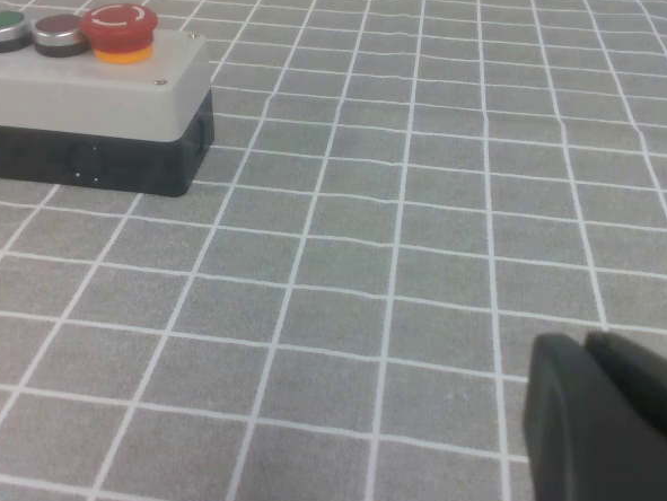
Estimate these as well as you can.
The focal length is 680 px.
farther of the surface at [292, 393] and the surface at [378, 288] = the surface at [378, 288]
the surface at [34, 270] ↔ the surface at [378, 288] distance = 16.5 cm
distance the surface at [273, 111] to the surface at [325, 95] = 4.2 cm
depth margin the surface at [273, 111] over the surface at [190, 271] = 12.4 cm
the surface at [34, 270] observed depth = 32.7 cm
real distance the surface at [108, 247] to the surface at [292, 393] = 13.2 cm
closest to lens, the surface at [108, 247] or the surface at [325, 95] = the surface at [108, 247]
